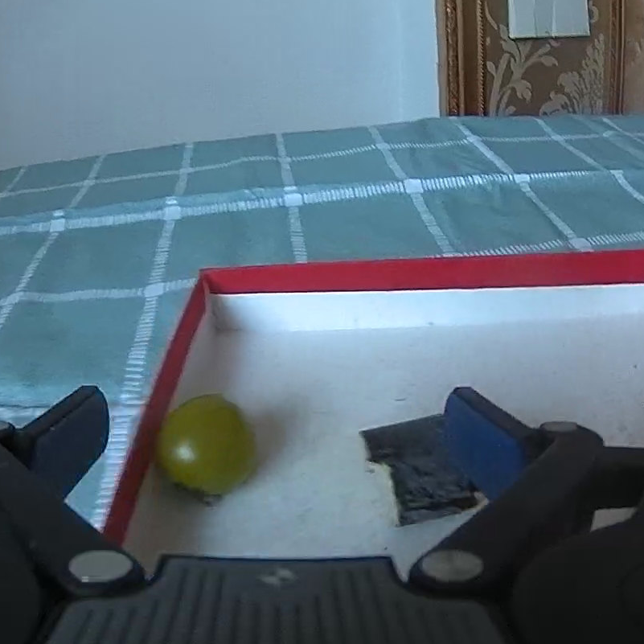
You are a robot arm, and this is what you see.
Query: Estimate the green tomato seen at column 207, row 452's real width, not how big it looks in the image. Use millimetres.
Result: Looks like 34 mm.
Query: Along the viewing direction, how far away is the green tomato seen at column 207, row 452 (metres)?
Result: Its depth is about 0.20 m.
